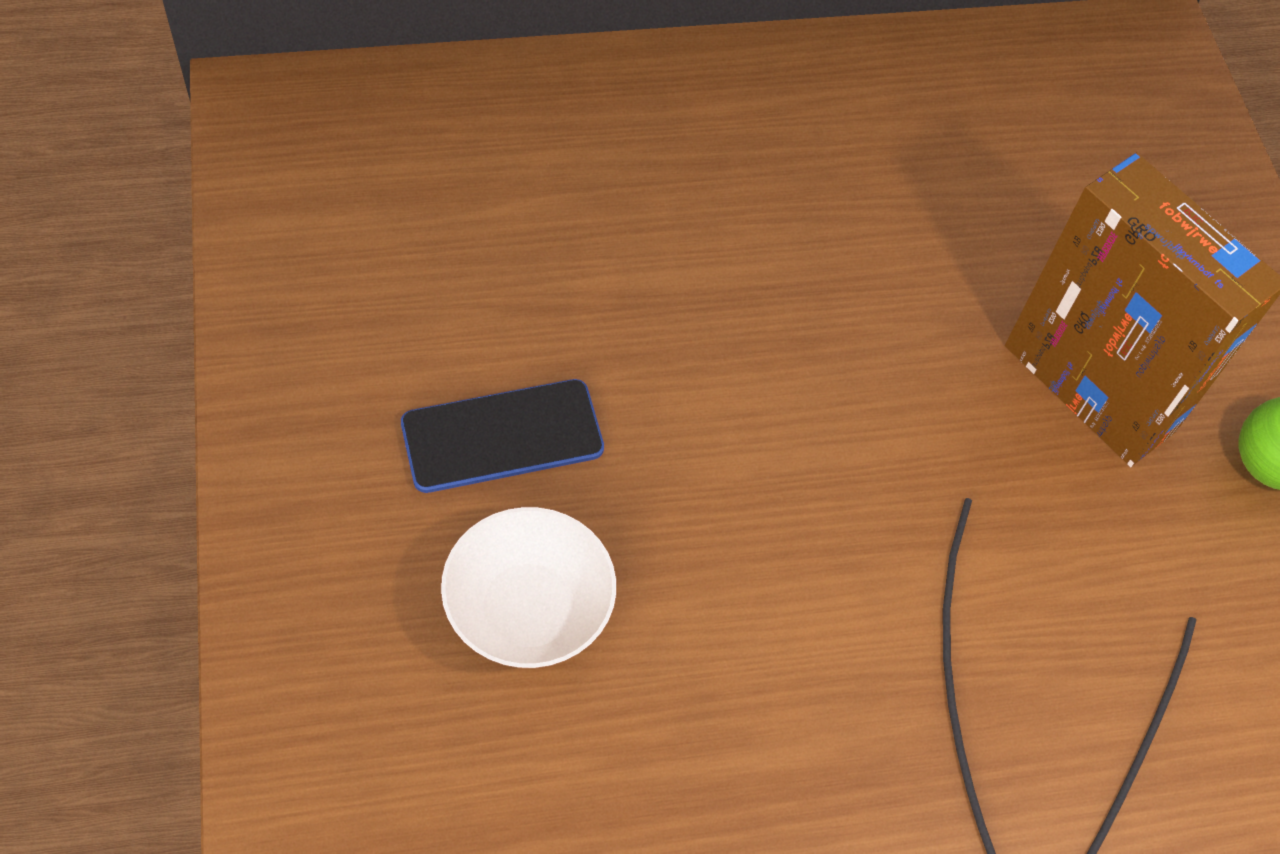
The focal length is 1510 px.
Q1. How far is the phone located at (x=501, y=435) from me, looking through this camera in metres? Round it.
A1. roughly 1.2 m

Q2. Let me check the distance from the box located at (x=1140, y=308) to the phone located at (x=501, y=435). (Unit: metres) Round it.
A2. roughly 0.5 m

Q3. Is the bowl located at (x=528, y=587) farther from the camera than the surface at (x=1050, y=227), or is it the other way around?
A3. the surface at (x=1050, y=227)

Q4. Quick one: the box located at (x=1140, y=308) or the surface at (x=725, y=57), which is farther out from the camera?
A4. the surface at (x=725, y=57)

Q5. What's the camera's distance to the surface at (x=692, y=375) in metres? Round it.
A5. roughly 1.3 m

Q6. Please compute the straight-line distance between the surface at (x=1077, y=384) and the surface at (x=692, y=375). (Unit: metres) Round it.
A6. roughly 0.3 m

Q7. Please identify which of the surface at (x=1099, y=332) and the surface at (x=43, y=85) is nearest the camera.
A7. the surface at (x=1099, y=332)

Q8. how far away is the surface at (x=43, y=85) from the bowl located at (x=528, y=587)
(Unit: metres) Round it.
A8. roughly 1.7 m

